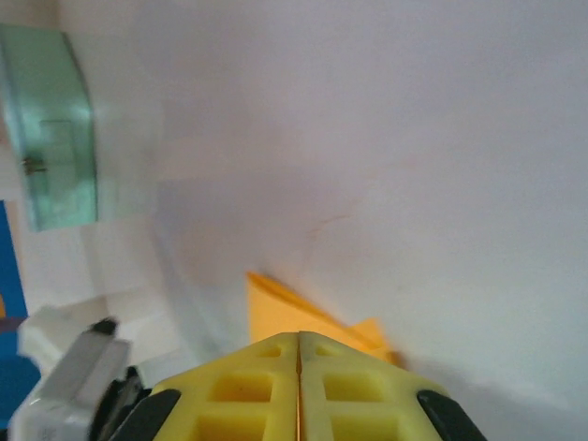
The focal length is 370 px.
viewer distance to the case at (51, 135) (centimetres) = 46
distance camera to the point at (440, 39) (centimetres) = 8
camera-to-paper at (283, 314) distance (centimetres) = 16
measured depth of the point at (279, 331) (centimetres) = 16
